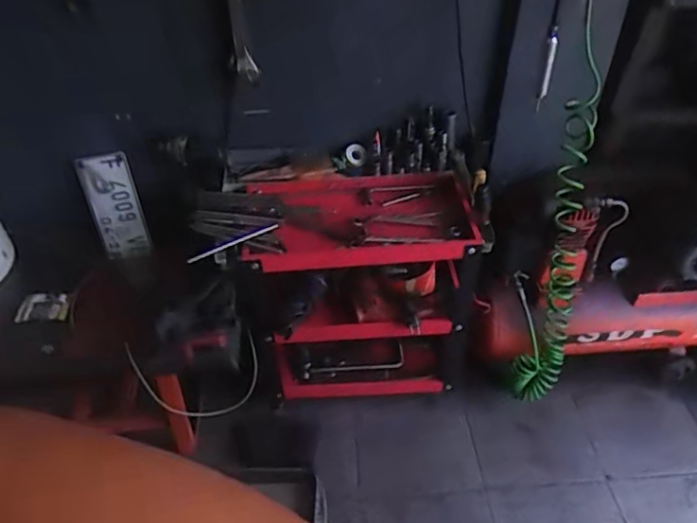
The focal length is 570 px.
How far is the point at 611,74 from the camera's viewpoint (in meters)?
1.240

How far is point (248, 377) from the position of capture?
3.970 ft

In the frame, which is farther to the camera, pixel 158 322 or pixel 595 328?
pixel 595 328

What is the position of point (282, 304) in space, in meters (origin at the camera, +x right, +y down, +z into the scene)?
(-0.146, 0.094, 1.257)

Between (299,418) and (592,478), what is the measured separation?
2.357 ft

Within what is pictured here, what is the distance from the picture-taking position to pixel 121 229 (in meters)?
1.449

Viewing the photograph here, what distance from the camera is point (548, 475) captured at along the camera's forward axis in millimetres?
1337

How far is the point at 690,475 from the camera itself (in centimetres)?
132.2

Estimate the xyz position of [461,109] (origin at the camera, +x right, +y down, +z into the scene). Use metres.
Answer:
(0.274, -0.371, 1.389)

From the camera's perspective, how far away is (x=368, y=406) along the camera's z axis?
4.773 ft

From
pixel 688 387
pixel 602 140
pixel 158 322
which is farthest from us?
pixel 688 387

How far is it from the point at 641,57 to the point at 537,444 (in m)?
0.912

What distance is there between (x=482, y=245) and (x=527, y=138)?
23.1cm

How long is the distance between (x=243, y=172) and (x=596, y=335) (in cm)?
95.0

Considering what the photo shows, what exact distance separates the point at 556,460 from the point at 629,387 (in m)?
0.307

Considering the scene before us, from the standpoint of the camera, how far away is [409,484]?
138.6 centimetres

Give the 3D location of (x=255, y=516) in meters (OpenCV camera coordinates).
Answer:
(-0.035, 0.097, 0.213)

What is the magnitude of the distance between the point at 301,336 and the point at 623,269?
80.1 centimetres

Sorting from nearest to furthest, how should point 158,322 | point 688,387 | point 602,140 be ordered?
1. point 158,322
2. point 602,140
3. point 688,387

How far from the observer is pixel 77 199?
143.3 centimetres

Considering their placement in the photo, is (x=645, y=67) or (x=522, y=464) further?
(x=522, y=464)

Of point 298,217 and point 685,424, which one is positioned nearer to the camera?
point 298,217

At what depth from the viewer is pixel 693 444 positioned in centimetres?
137.1
